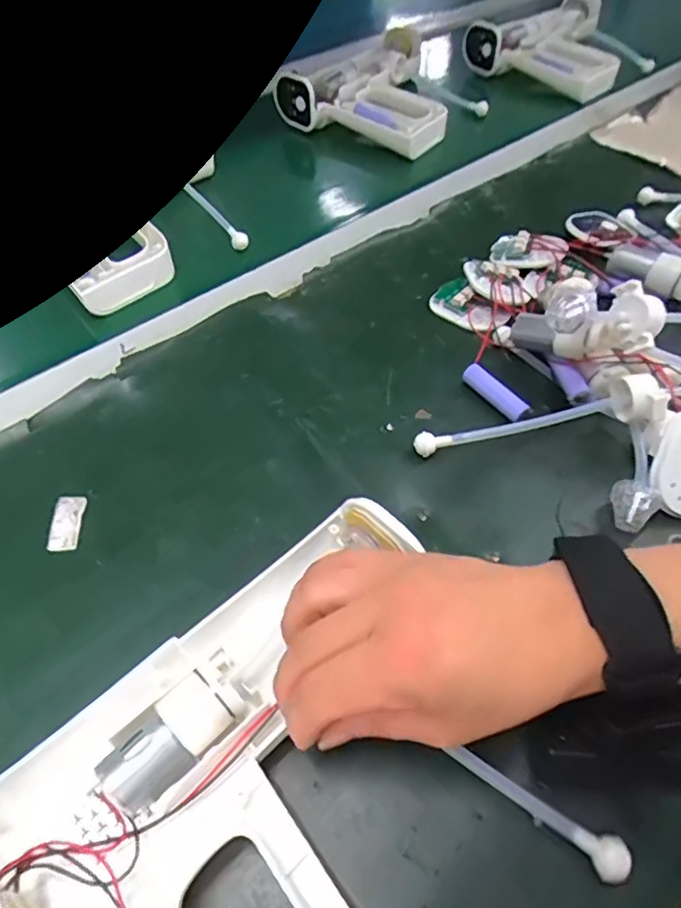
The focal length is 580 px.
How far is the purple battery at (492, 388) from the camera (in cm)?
38.2
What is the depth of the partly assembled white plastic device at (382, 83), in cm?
64.8
